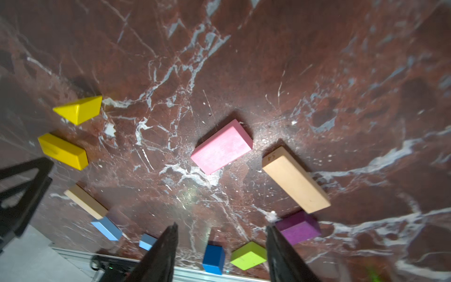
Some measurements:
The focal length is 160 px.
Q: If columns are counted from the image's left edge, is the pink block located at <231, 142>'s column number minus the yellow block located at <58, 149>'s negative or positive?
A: Positive.
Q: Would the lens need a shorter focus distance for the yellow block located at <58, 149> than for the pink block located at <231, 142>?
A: No.
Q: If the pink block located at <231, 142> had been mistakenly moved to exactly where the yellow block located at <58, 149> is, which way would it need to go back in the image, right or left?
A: Right.
